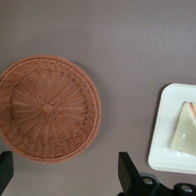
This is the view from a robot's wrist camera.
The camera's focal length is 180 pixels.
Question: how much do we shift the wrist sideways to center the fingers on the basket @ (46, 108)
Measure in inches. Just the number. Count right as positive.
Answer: -3.3

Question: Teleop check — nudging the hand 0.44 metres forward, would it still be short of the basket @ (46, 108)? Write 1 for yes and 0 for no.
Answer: 0

